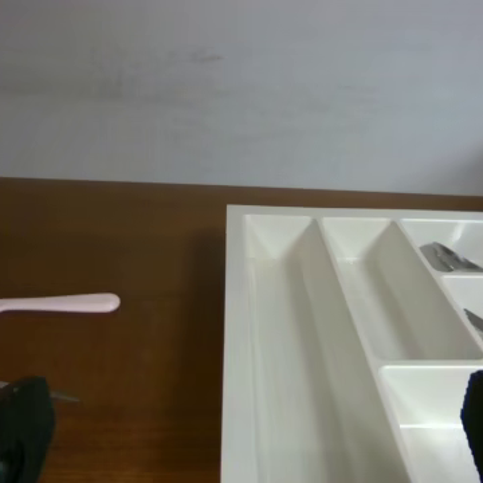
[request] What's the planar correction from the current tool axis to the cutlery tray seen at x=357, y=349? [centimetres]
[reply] Move 6.6 centimetres to the right and 12.5 centimetres down.
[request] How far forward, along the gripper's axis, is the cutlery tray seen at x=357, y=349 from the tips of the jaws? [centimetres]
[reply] It's 16.5 centimetres.
